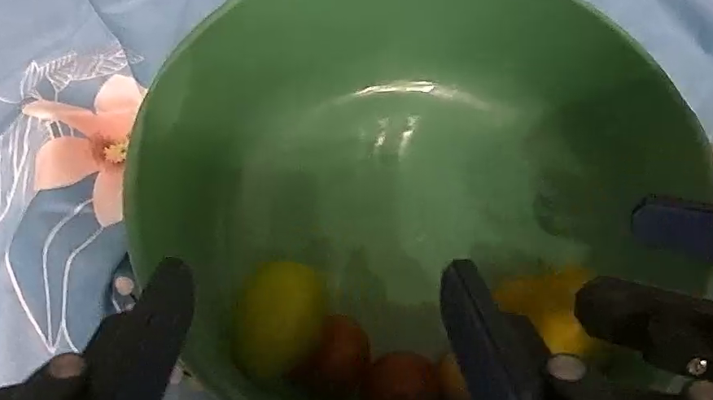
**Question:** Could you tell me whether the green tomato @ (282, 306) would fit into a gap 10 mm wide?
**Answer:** nope

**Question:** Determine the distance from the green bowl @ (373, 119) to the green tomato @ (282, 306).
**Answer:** about 113 mm

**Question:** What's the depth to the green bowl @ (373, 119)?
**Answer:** about 243 mm

